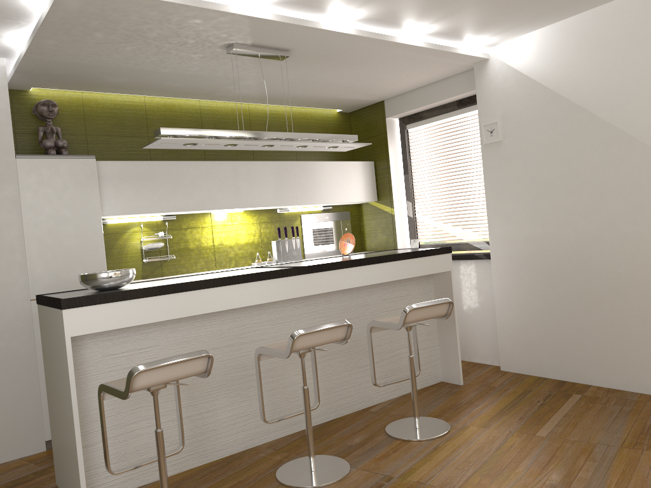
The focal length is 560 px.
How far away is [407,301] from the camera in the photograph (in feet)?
14.9

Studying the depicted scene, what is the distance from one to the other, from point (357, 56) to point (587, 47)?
1667 millimetres

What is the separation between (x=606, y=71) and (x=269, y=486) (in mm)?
3535

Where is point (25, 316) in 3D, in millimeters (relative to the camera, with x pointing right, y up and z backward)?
(-2081, -505, -3914)

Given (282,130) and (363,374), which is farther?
(282,130)

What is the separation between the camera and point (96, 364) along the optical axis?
310 cm

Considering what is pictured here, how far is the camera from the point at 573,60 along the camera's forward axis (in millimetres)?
4163

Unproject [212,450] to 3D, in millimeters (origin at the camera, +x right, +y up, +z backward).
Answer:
(-697, -1278, -3483)

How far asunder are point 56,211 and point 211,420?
1.90 metres

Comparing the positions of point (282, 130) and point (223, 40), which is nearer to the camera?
point (223, 40)

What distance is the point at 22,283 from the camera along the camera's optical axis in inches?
154

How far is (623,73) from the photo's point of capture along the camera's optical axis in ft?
12.8

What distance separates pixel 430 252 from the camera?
174 inches

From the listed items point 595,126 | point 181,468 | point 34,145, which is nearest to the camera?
point 181,468

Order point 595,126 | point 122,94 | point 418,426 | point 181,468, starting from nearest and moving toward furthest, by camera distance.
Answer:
point 181,468 → point 418,426 → point 595,126 → point 122,94

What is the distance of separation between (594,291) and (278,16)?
117 inches

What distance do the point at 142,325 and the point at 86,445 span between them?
0.69m

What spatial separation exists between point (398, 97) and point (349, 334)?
11.1ft

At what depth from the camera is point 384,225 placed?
609 centimetres

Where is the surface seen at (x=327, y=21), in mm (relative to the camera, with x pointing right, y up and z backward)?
(11, 1496, -3785)

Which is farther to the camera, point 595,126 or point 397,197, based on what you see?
point 397,197

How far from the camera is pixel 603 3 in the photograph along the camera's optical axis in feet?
12.9

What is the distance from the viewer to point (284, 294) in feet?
11.8
